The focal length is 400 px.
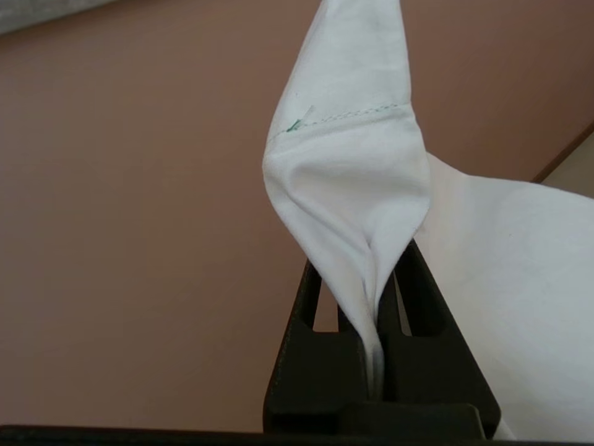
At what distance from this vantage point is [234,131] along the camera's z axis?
73.9cm

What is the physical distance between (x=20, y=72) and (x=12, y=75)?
0.011 m

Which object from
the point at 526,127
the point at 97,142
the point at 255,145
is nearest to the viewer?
the point at 97,142

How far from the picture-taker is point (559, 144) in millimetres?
1580

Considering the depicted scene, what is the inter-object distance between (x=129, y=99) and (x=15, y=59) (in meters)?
0.140

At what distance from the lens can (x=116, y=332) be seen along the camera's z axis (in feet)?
2.339

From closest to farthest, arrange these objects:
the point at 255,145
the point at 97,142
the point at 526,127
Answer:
the point at 97,142 → the point at 255,145 → the point at 526,127

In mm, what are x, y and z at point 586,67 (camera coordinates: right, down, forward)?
(1159, -623, 1541)

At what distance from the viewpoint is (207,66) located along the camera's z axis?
0.678 meters

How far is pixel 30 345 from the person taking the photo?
640mm

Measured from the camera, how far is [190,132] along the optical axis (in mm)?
693

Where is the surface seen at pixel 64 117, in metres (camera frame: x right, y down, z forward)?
(-0.326, -0.148, 0.586)

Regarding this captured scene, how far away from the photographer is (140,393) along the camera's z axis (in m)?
0.770

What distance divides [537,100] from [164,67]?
131.5 cm

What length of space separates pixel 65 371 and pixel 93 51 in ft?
1.654

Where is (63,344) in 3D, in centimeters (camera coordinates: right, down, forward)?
(-37.5, 19.5, 66.7)

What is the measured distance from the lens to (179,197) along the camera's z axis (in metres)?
0.715

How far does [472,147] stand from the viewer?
4.083 feet

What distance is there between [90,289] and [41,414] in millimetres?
223

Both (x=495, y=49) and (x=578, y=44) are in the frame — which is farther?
(x=578, y=44)

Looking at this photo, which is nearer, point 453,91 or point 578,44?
point 453,91

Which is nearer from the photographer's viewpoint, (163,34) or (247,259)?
(163,34)

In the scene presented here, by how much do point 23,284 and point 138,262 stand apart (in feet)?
0.530
